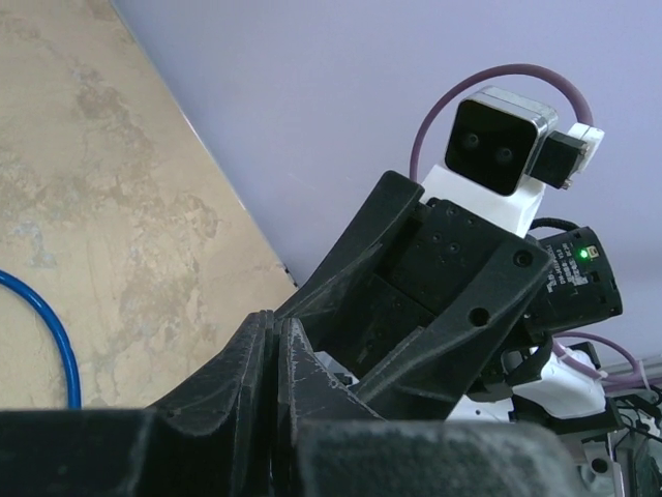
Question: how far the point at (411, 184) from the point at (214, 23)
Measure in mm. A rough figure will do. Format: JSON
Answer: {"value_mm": 621}

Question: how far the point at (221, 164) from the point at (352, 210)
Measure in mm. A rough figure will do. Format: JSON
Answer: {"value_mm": 241}

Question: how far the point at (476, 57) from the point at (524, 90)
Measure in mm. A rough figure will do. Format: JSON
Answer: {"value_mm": 76}

